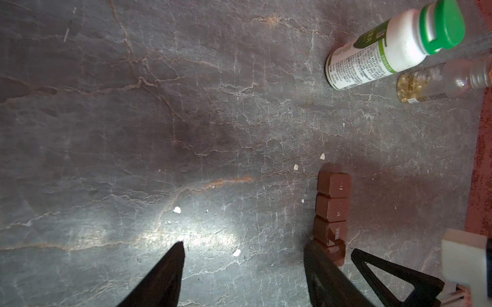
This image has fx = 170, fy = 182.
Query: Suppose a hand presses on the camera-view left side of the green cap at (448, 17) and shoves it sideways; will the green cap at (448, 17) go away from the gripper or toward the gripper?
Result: away from the gripper
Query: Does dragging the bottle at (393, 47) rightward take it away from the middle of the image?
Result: yes
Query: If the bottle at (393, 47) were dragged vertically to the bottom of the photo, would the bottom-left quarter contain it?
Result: no
